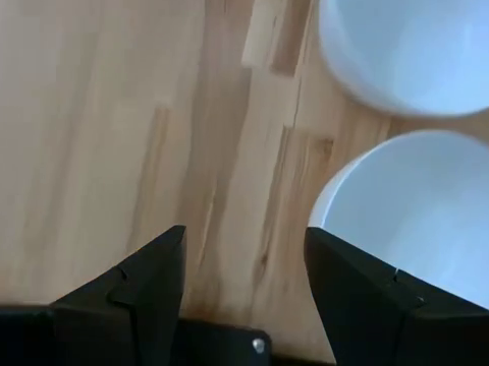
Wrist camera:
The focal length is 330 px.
The white bowl @ [428, 203] is positioned to the gripper's right.
Along the gripper's pointing direction, the white bowl @ [428, 203] lies ahead of the fingertips by 0.130 m.
